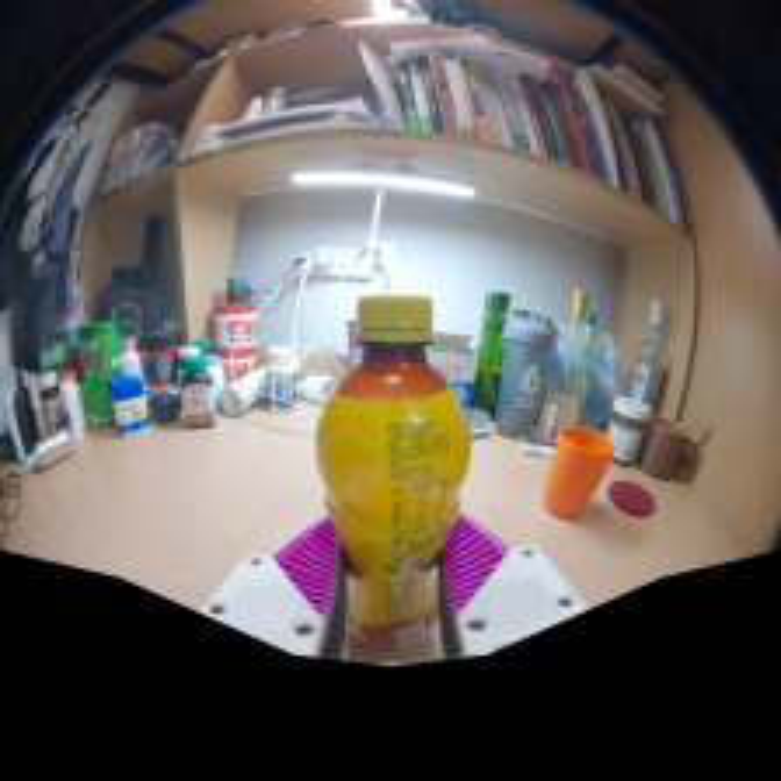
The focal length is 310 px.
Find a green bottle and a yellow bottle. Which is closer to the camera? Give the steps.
Green bottle: pixel (493, 336), depth ≈ 55.0 cm
Yellow bottle: pixel (395, 444), depth ≈ 8.4 cm
Comparison: 8.4 < 55.0
Answer: yellow bottle
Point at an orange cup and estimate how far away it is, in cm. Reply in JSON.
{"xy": [580, 458], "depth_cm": 26.6}
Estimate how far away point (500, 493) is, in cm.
34.9
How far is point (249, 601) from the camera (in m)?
0.06
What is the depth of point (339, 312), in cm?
74.9
